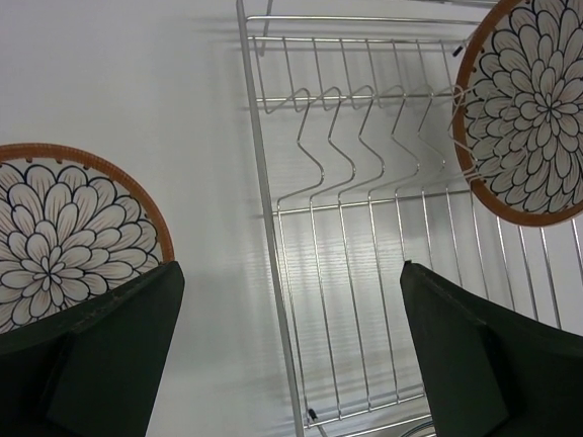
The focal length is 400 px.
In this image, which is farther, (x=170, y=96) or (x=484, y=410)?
(x=170, y=96)

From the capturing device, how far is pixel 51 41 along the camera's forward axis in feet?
1.177

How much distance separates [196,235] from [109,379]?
0.901ft

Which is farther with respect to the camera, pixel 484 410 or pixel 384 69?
pixel 384 69

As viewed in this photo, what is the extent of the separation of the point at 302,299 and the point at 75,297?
0.639ft

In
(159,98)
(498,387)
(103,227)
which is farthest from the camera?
(159,98)

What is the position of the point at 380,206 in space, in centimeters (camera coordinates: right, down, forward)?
(9.3, -1.2, 41.2)

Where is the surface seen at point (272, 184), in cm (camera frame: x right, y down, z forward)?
(-1.8, -3.3, 38.9)

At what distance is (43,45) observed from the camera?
0.357 metres

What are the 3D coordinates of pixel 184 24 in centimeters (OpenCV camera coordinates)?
(-10.4, -18.9, 39.0)

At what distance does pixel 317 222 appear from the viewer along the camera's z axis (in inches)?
15.52

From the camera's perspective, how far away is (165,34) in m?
0.384

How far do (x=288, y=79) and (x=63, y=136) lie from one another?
0.708 feet

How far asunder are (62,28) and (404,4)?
1.173ft

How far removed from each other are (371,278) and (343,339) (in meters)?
0.066

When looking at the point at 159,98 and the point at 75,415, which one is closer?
the point at 75,415

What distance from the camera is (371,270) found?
1.314 feet

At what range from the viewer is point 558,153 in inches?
11.96

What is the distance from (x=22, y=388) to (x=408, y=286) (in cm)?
11.1

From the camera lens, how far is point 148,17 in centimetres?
38.2

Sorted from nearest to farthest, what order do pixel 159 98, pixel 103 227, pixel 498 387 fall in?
pixel 498 387 → pixel 103 227 → pixel 159 98

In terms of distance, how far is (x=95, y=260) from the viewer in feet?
1.109

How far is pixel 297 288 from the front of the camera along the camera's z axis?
0.381 meters
